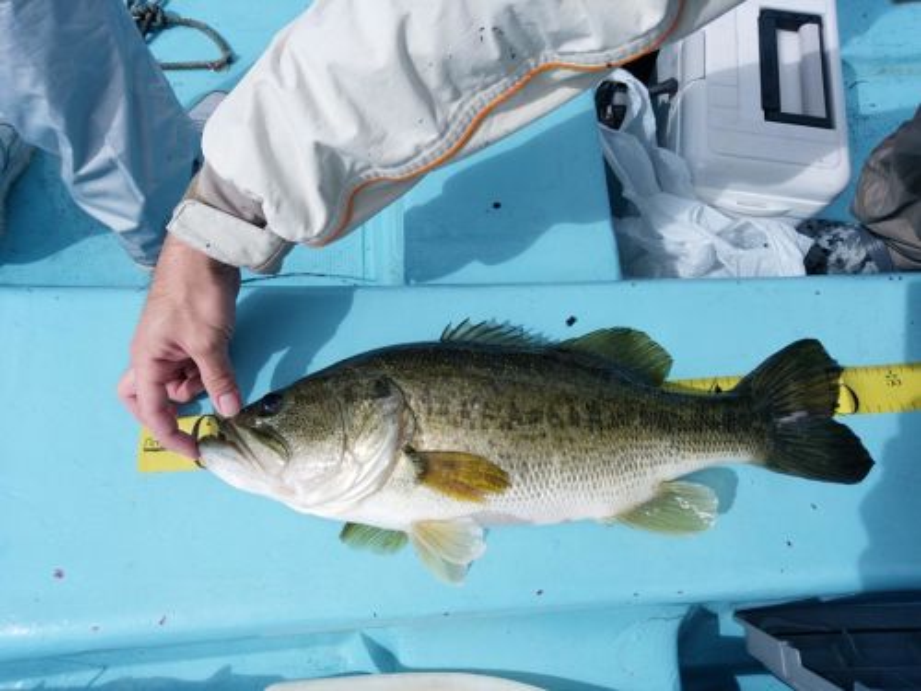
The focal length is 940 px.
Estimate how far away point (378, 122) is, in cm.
61.9
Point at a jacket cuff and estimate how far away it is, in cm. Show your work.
Position in the image: (227, 236)
Endpoints: (174, 216), (280, 258)
Apparent span = sqrt((280 - 174)^2 + (258 - 216)^2) = 114 px
Real span: about 8.5 cm
Distance = focal length * real span / apparent span = 940 * 8.5 / 114 = 70.1 cm
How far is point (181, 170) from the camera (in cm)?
97.0
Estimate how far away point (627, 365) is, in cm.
83.8
